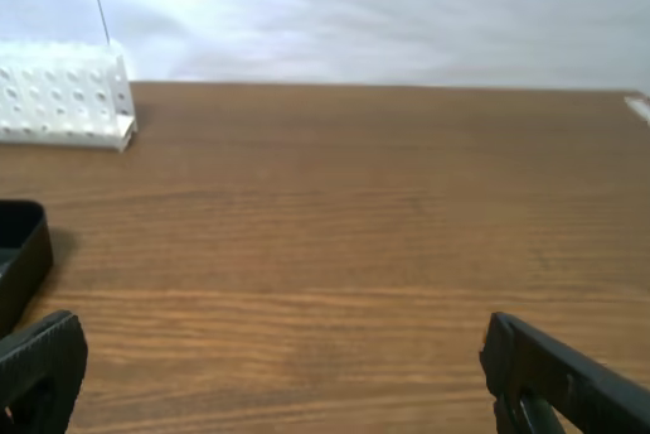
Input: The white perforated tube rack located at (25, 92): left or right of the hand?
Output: left
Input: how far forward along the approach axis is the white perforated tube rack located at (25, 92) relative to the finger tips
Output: ~31.6cm
